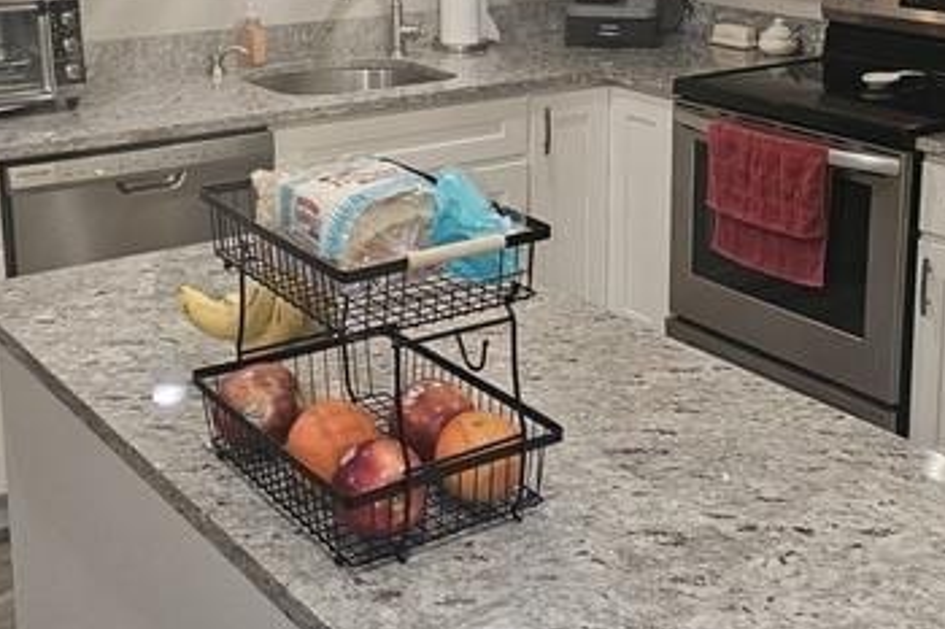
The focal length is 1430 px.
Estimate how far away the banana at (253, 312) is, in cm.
183.4
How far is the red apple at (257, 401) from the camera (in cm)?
157.2
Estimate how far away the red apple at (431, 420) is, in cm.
152.2
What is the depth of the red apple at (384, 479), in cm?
140.4
